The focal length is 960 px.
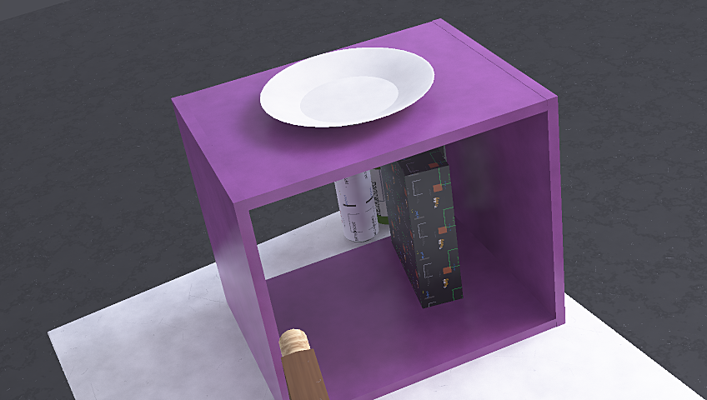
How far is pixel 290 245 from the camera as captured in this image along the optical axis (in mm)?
1443

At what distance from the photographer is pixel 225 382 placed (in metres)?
1.207

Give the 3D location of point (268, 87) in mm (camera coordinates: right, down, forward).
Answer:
(-99, -131, 1114)

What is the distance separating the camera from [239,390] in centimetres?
119.0

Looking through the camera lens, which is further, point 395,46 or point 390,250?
point 390,250

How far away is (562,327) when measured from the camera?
3.939 ft

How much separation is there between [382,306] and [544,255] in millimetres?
230

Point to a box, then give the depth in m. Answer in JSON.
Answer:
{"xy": [424, 225], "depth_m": 1.185}

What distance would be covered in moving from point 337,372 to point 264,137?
1.027 ft

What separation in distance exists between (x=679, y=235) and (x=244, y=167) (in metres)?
2.074

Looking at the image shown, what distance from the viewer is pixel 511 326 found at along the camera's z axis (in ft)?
3.928

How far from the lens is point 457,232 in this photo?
138.5cm

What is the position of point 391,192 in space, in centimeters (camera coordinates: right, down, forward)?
(5.1, -0.9, 127.6)

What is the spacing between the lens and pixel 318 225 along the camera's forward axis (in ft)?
4.852

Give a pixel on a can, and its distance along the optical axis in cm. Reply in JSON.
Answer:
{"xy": [357, 207], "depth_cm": 138.6}

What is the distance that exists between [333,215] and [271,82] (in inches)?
16.20

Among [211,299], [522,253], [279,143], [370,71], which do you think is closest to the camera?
[279,143]

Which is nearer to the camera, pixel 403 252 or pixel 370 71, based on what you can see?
pixel 370 71

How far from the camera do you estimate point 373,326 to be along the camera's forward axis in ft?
4.054

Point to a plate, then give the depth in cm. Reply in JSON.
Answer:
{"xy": [347, 87], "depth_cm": 112.5}
